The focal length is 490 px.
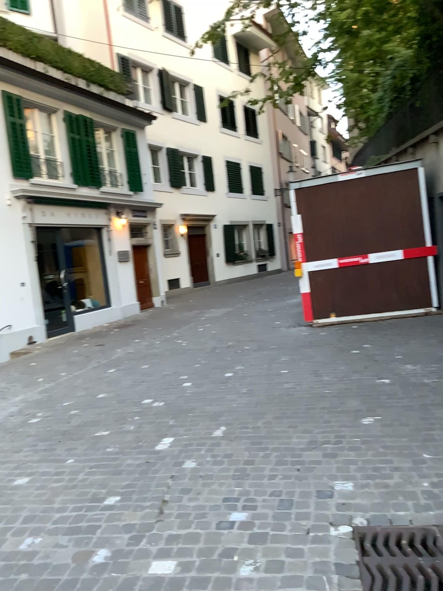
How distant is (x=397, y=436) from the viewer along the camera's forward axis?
333 centimetres

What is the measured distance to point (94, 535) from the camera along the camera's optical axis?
2590 mm

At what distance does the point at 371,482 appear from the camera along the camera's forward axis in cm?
278

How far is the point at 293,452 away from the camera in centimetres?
330

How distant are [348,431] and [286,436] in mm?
447

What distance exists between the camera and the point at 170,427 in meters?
4.12

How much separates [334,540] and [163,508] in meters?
0.98

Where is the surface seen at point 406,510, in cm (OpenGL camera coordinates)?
(94, -112, -250)

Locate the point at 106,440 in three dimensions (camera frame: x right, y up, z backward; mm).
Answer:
(-923, -1226, -3969)

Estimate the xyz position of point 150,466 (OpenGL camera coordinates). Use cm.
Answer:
(-48, -121, -335)

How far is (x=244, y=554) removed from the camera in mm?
2273

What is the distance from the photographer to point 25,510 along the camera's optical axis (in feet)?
9.66

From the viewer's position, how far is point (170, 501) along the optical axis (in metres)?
2.83

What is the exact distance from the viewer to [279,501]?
8.84ft
